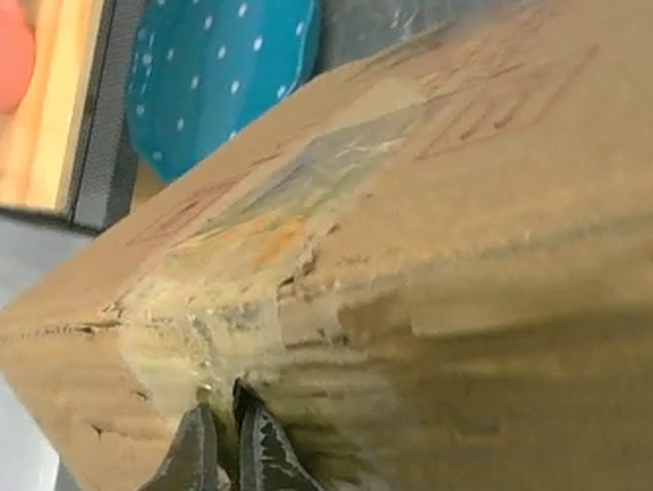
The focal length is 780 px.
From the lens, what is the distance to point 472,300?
10.3 cm

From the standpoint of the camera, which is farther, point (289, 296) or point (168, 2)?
point (168, 2)

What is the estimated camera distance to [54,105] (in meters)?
0.457

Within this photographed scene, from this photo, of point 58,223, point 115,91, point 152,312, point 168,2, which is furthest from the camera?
point 115,91

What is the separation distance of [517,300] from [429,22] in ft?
1.411

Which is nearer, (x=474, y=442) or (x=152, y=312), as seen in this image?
(x=474, y=442)

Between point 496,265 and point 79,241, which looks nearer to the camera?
point 496,265

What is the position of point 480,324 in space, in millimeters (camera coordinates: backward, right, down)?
(-104, 20, 11)

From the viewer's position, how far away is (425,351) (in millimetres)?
111

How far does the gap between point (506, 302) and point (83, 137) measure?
388 mm

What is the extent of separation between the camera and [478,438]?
0.367 ft

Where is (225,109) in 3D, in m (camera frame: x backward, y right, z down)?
(-0.575, -0.074, -0.099)

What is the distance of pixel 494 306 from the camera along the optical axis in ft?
0.334

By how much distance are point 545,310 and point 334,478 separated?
5.5cm

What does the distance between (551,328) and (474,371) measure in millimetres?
14

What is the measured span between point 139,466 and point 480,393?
99 mm

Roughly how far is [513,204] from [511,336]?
17 mm

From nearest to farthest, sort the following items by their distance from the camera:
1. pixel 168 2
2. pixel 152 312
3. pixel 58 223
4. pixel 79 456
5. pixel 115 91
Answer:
pixel 152 312
pixel 79 456
pixel 58 223
pixel 168 2
pixel 115 91

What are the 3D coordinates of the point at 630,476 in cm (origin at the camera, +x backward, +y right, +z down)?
(-10.1, 3.9, 3.0)

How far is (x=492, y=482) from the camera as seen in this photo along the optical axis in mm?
114

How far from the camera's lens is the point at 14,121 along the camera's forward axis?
48.6 centimetres

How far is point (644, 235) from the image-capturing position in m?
0.089

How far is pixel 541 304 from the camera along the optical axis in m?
0.098
